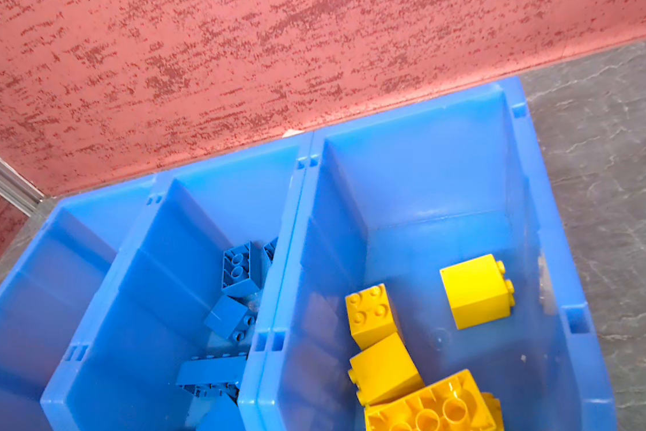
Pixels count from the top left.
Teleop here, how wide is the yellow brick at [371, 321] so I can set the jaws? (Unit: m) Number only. 0.032
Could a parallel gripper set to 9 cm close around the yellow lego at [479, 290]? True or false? true
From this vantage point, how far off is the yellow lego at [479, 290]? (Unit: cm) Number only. 26.9
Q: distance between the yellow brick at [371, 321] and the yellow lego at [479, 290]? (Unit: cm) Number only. 7.7
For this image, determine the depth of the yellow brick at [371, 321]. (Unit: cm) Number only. 27.8
